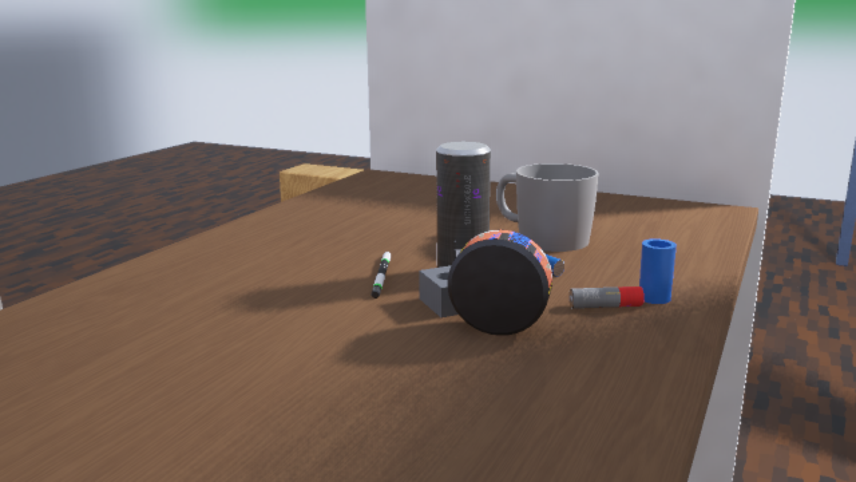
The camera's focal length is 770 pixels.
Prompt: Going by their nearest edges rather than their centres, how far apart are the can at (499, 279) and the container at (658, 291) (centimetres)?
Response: Around 11.2 cm

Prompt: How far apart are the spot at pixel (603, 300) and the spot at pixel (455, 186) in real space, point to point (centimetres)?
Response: Around 17.5 cm

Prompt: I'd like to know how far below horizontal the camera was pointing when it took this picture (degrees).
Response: Around 18 degrees

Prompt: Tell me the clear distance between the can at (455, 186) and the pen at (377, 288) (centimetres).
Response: Around 5.2 cm

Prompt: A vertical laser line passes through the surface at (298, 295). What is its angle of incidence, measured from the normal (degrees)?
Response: Around 0 degrees

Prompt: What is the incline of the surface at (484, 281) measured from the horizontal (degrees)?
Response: Around 90 degrees

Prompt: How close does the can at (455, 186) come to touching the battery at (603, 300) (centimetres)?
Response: Around 9.8 cm

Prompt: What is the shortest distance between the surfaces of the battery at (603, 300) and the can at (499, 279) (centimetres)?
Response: Around 4.6 cm

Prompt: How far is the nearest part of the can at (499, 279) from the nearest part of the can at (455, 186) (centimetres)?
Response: Around 8.3 cm

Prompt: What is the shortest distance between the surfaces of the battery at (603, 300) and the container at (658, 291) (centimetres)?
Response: Around 0.6 cm

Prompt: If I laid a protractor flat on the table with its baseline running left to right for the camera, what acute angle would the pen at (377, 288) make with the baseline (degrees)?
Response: Around 87 degrees

